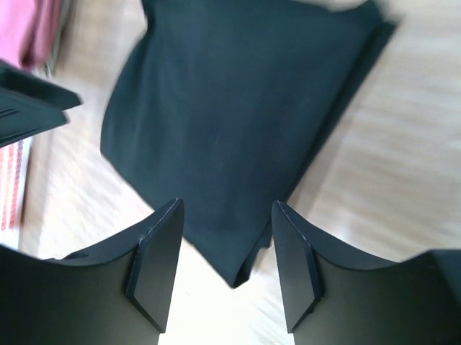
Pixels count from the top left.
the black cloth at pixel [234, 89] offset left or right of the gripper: right: 0.5 cm
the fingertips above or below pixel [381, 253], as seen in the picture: above
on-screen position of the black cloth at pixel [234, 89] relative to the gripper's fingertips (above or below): above
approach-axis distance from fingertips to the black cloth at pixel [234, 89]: 11.6 cm
